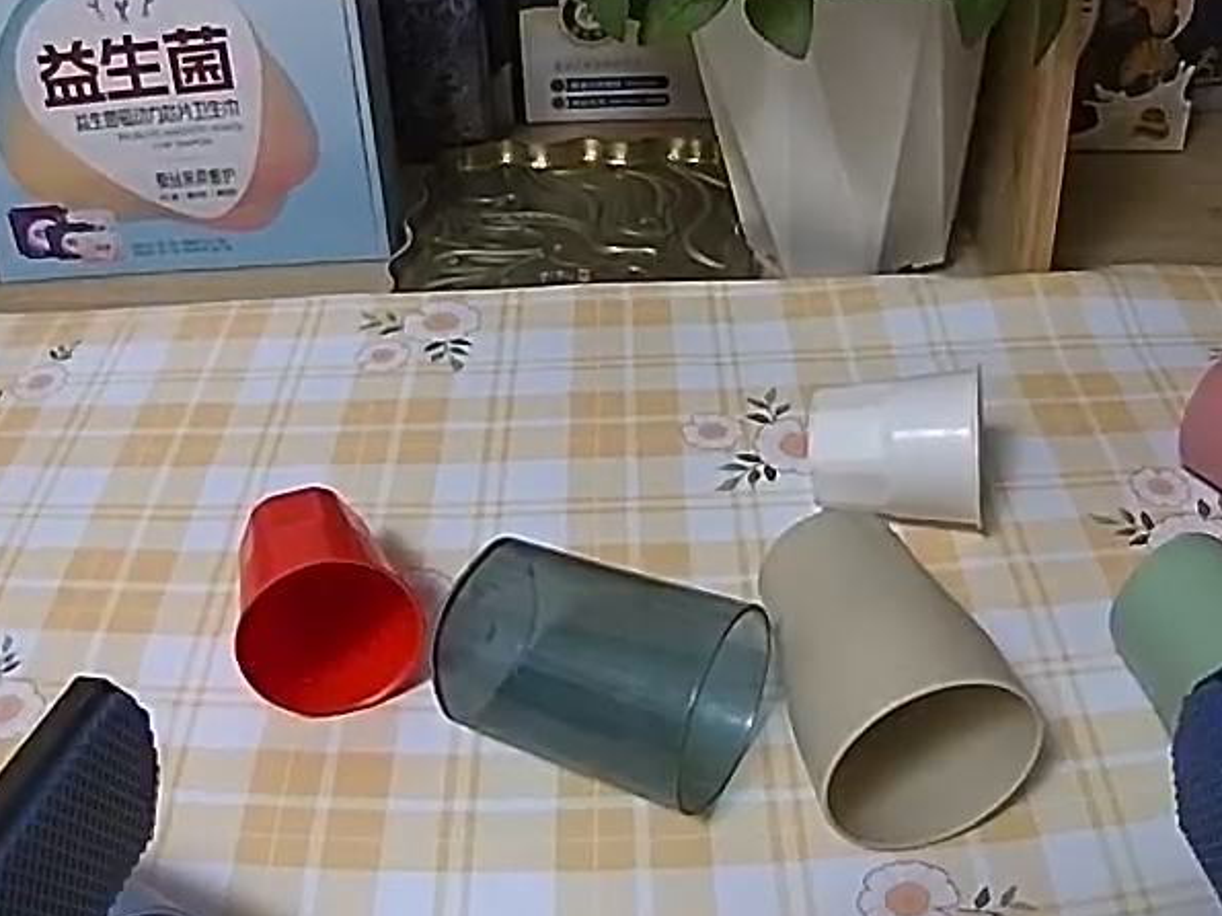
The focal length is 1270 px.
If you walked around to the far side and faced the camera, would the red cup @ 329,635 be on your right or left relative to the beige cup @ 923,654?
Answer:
Right.
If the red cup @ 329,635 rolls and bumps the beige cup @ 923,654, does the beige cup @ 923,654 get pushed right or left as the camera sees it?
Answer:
Right.
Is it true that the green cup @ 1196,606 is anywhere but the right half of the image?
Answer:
No.
